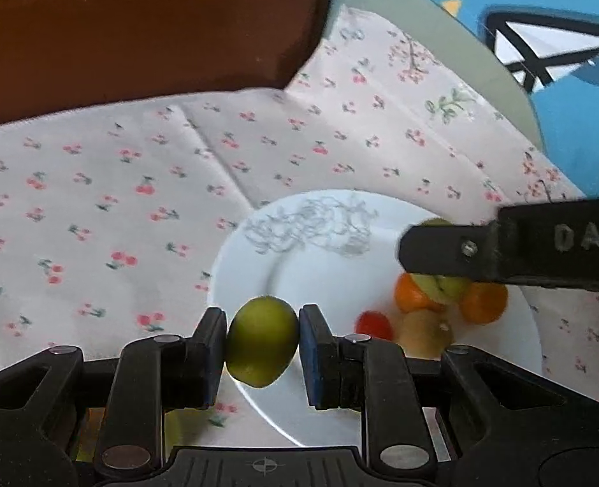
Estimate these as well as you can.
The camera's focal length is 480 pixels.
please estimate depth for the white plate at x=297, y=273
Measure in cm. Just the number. 29.2
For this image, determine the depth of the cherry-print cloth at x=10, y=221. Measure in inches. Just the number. 10.4
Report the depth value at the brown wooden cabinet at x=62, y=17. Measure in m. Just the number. 0.289
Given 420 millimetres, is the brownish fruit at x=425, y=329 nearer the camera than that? yes
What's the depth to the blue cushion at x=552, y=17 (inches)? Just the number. 10.3
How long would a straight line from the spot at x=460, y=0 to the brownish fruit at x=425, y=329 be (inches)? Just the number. 9.6
